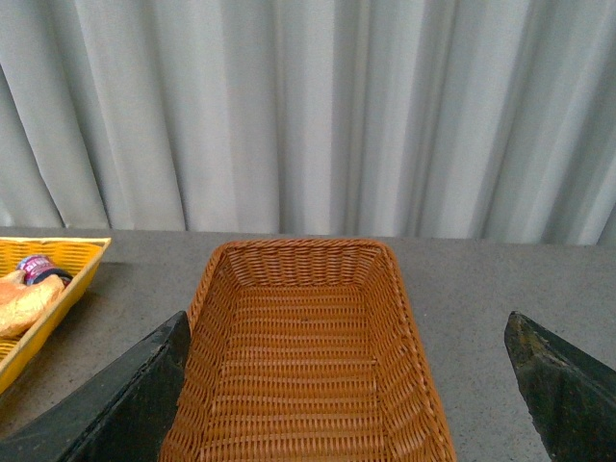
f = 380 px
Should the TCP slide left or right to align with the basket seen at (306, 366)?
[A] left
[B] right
A
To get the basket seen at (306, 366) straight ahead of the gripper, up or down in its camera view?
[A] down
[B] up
A
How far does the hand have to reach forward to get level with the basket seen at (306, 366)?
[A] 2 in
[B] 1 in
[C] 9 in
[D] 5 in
C
